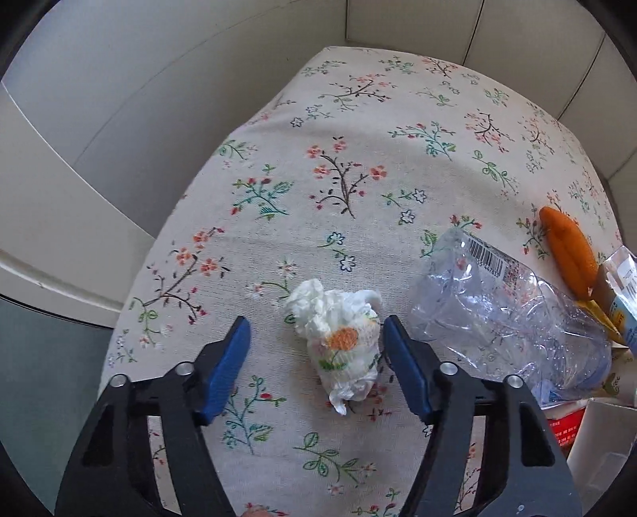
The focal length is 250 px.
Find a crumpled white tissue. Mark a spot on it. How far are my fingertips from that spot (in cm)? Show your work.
Where the fingertips would meet: at (317, 324), depth ~ 13.1 cm
Crumpled white tissue: at (339, 338), depth ~ 9.6 cm
Ahead = object depth - fingertip depth = 9.6 - 13.1 = -3.5 cm
Right of the fingertips ~ 0.9 cm
Down from the fingertips ~ -0.3 cm
Distance = sqrt(ahead**2 + right**2 + down**2) = sqrt((-3.5)**2 + 0.9**2 + (-0.3)**2) = 3.6 cm
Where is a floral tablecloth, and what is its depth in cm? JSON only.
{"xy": [358, 179], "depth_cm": 14.6}
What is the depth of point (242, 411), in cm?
10.5
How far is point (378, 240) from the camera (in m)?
0.13
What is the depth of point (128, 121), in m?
0.17
